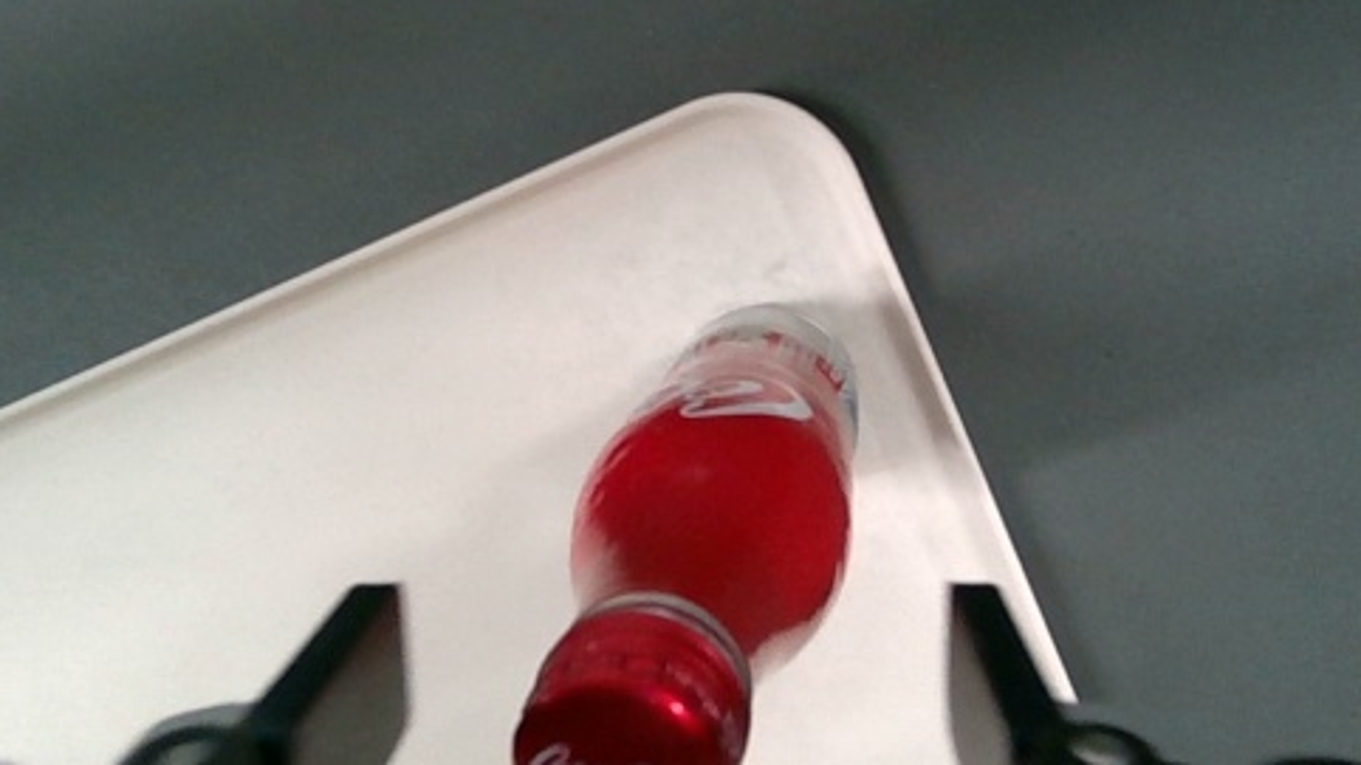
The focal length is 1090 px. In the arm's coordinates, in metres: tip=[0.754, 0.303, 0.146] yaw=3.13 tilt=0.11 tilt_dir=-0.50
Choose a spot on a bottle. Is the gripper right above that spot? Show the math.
Bottle: at (710, 512)
Going straight down, the gripper lands at: (661, 620)
Error right in the picture ~ 0.005 m
Error up in the picture ~ 0.008 m
Picture right, in the arm's axes = (cos(yaw), sin(yaw)) = (cos(3.13), sin(3.13)) = (-1.000, 0.012)
Picture up, in the arm's axes = (-sin(yaw), cos(yaw)) = (-0.012, -1.000)
Move = error right * picture right + error up * picture up = 0.005 * (-1.000, 0.012) + 0.008 * (-0.012, -1.000) = (-0.005, -0.008) m
Goal = tip + move = (0.754, 0.303) + (-0.005, -0.008) = (0.749, 0.295) m
Length of the move = sqrt((-0.005)**2 + (-0.008)**2) = 0.009 m
Lined up (within 0.02 m)? 0.009 < 0.02, so yes
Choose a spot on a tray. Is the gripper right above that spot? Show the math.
Tray: at (241, 472)
Going straight down, the gripper lands at: (661, 620)
Error right in the picture ~ -0.151 m
Error up in the picture ~ -0.024 m, after correcting for the viewing angle (in raw pixels, the point is above the landing spot)
Picture right, in the arm's axes = (cos(yaw), sin(yaw)) = (cos(3.13), sin(3.13)) = (-1.000, 0.012)
Picture up, in the arm's axes = (-sin(yaw), cos(yaw)) = (-0.012, -1.000)
Move = error right * picture right + error up * picture up = -0.151 * (-1.000, 0.012) + (-0.024) * (-0.012, -1.000) = (0.151, 0.022) m
Goal = tip + move = (0.754, 0.303) + (0.151, 0.022) = (0.905, 0.325) m
Length of the move = sqrt(0.151**2 + 0.022**2) = 0.153 m
Lined up (within 0.02 m)? 0.153 >= 0.02, so no
